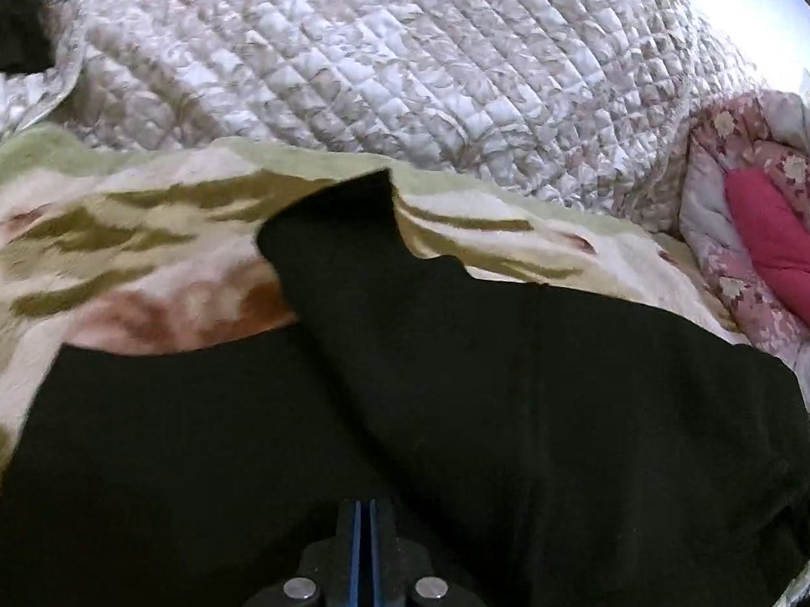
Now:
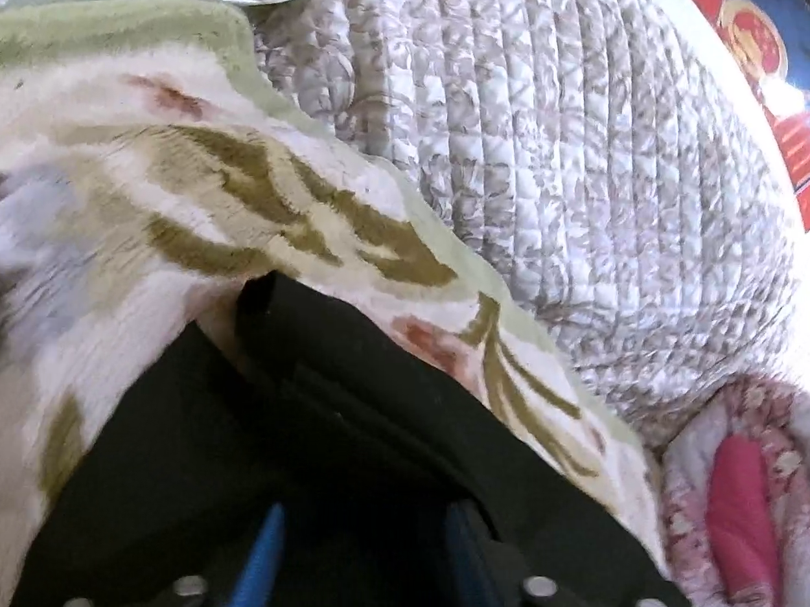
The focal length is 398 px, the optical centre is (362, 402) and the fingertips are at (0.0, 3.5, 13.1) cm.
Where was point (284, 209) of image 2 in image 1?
[121, 232]
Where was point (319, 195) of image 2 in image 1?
[149, 204]
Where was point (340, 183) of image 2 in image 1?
[164, 183]
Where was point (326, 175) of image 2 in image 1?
[147, 187]
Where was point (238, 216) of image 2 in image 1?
[82, 260]
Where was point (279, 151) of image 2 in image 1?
[95, 199]
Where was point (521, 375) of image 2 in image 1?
[443, 222]
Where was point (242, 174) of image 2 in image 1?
[72, 234]
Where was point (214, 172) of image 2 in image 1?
[49, 247]
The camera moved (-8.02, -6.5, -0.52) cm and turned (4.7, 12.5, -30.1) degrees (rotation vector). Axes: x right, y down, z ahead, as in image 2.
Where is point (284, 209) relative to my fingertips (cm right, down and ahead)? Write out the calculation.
Same point in image 1: (121, 232)
Lens distortion: too large to triangulate
Depth by eye: about 18.4 cm
Right of the camera: about -4.0 cm
Down from the camera: about -9.9 cm
From the fingertips = (right, down, depth) - fingertips = (-4.0, -9.9, 18.4) - (0.0, 3.5, 13.1) = (-4.0, -13.4, 5.3) cm
Between the fingers? no
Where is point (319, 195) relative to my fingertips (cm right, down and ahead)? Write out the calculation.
Same point in image 1: (149, 204)
Lens distortion: too large to triangulate
Depth by eye: about 20.7 cm
Right of the camera: about -2.5 cm
Down from the camera: about -12.0 cm
From the fingertips = (right, down, depth) - fingertips = (-2.5, -12.0, 20.7) - (0.0, 3.5, 13.1) = (-2.5, -15.5, 7.6) cm
Between the fingers? no
